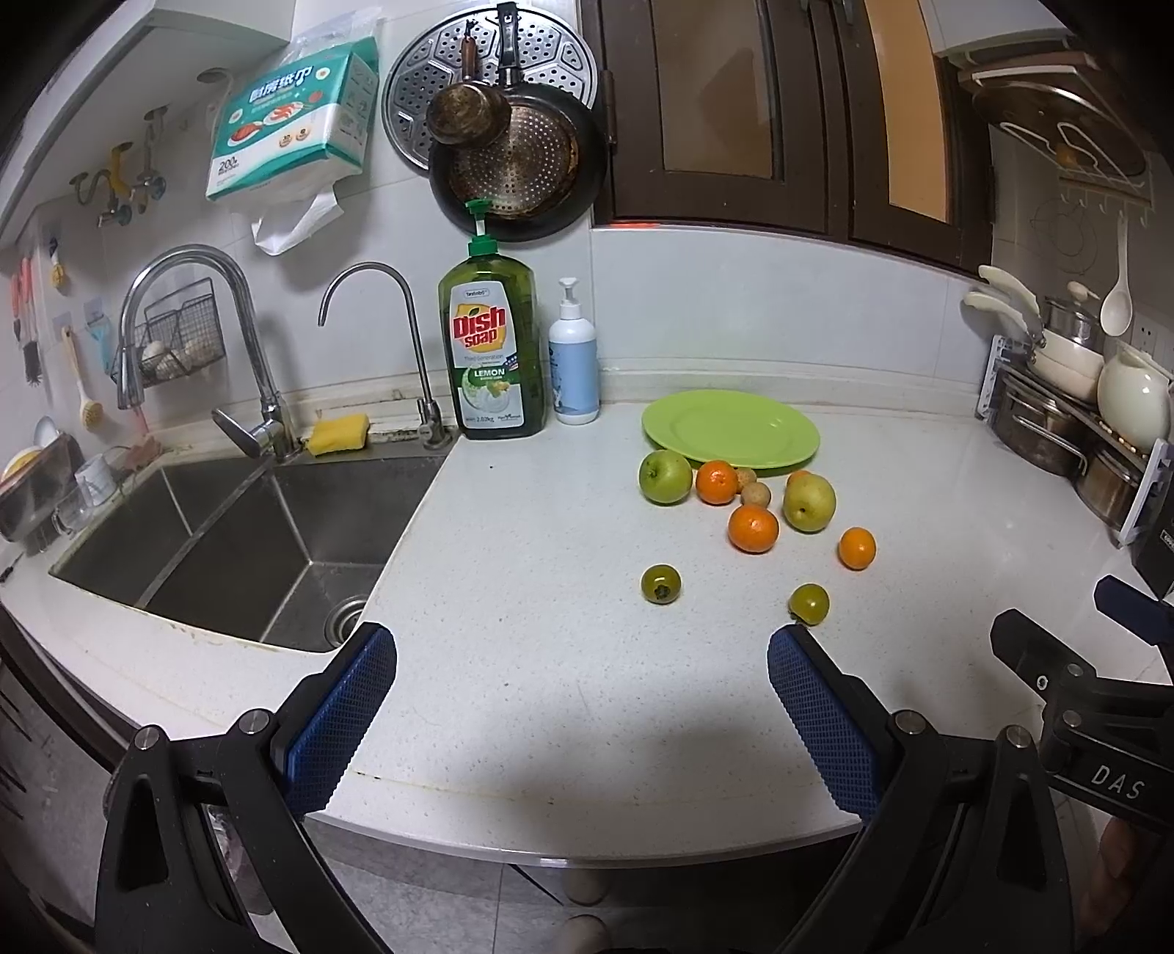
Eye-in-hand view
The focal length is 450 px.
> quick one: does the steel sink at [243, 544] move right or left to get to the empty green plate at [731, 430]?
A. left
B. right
B
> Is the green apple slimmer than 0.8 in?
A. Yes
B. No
B
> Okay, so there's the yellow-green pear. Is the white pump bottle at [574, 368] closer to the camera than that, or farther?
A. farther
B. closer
A
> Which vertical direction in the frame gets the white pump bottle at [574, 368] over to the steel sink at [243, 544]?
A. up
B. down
B
